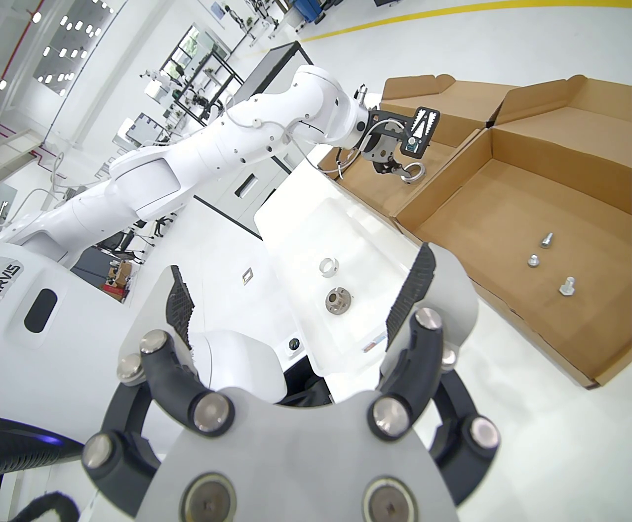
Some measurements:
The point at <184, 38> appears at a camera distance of 459 centimetres.
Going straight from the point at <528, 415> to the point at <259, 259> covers 199 centimetres.
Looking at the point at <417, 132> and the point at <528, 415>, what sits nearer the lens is the point at <528, 415>.
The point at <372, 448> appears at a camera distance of 5 centimetres.
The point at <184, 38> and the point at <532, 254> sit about 670 centimetres from each other.
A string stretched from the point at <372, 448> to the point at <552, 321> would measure 36 centimetres.
